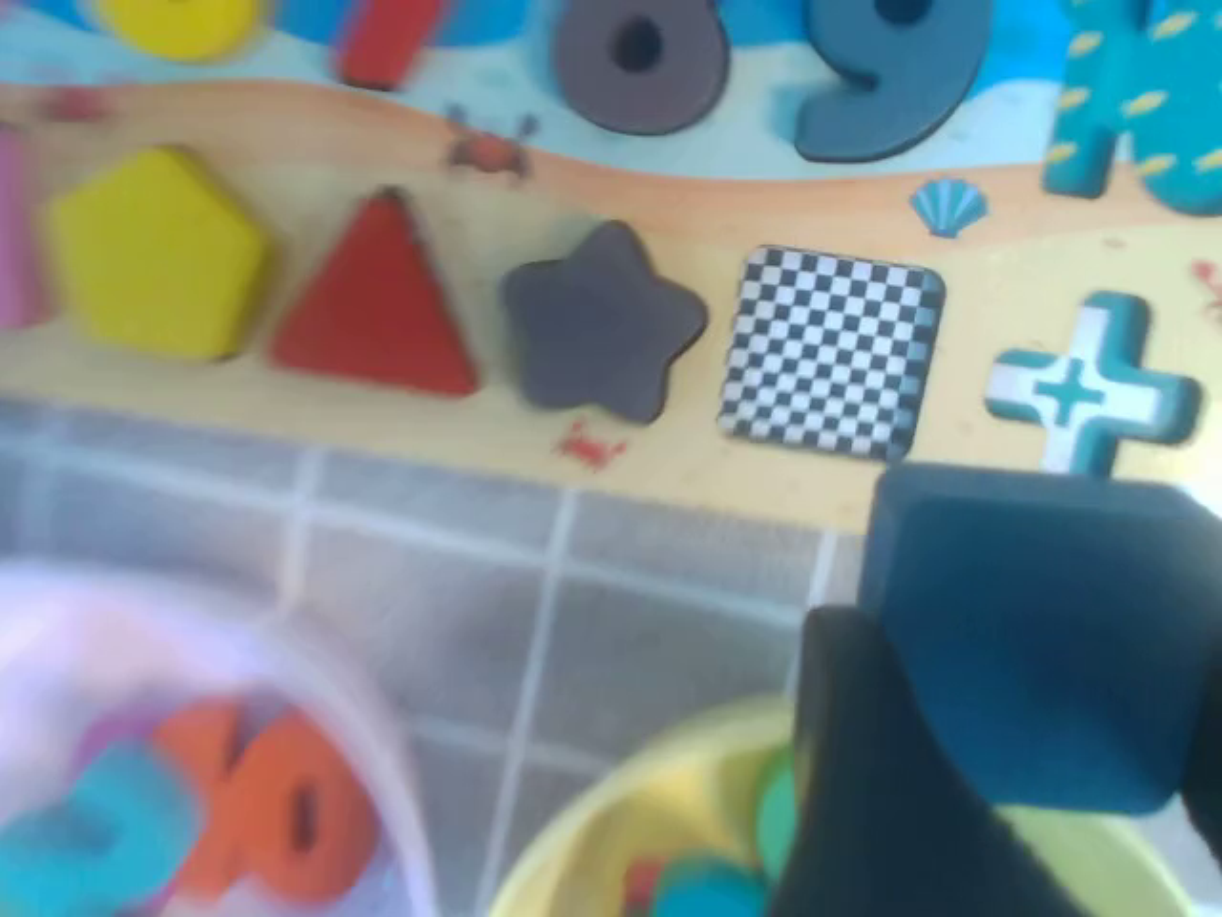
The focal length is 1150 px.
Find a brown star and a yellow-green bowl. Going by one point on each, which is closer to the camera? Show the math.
Brown star: pixel (604, 319), depth ~ 20.0 cm
Yellow-green bowl: pixel (632, 812), depth ~ 22.1 cm
Compare the depths: 20.0 < 22.1
Closer: brown star
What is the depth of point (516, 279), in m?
0.200
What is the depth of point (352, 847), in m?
0.220
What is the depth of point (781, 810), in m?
0.212
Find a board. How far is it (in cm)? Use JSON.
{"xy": [573, 190], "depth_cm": 20.1}
